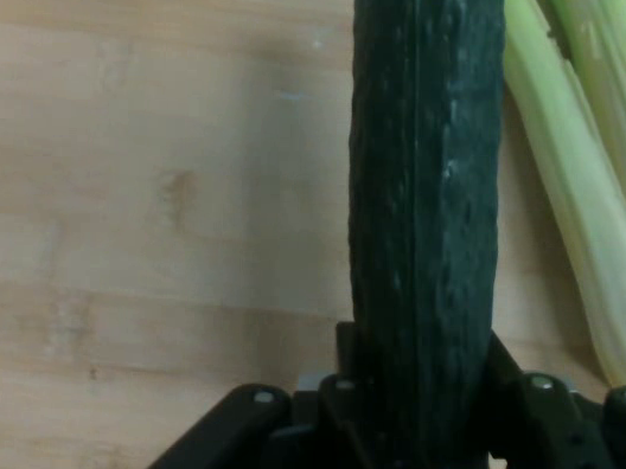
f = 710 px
I want to know how far the cucumber at column 427, row 185 is from the camera. Measure in metres. Leave out the unit.
0.140
From this vantage point, how far off is point column 2, row 271 in metres? Leave out the unit.
0.239
Judge whether point column 196, row 60 lies more than 0.2 m away from the camera.
Yes.
which one is more distant point column 453, row 438 or point column 154, row 110
point column 154, row 110
